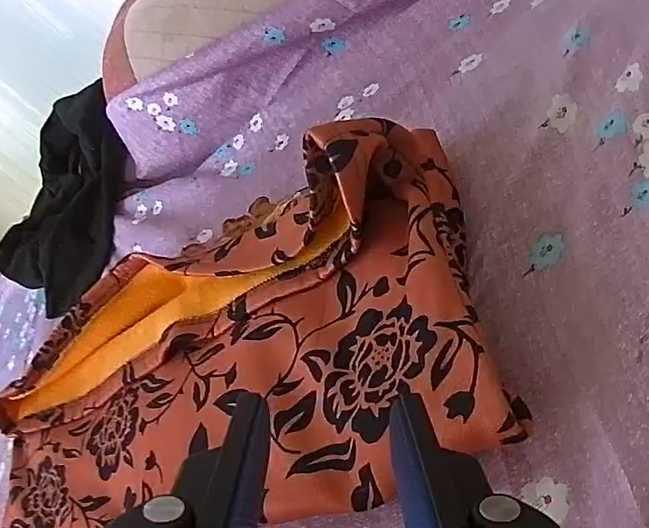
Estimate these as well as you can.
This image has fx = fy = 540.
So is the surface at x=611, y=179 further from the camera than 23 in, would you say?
No.
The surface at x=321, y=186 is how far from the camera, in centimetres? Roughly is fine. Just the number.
29
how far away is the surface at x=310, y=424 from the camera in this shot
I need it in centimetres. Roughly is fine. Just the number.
26
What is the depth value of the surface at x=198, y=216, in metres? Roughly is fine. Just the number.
0.54
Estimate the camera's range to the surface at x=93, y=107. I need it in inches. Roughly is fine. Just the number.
28
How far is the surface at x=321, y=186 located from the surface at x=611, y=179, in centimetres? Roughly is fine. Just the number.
16
